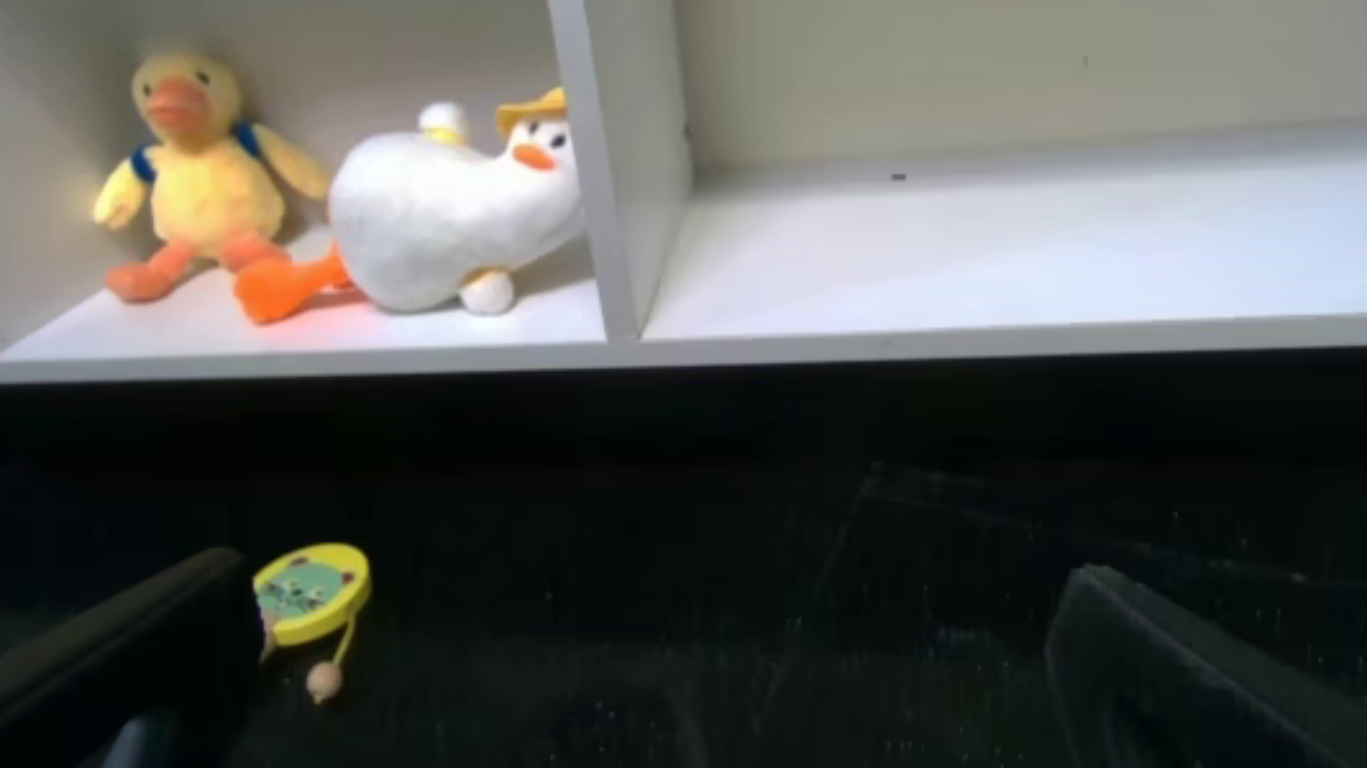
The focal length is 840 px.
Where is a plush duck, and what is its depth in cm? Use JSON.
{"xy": [451, 216], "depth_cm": 34.9}
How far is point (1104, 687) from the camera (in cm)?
8.5
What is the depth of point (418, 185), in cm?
35.0
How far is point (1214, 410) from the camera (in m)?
0.370
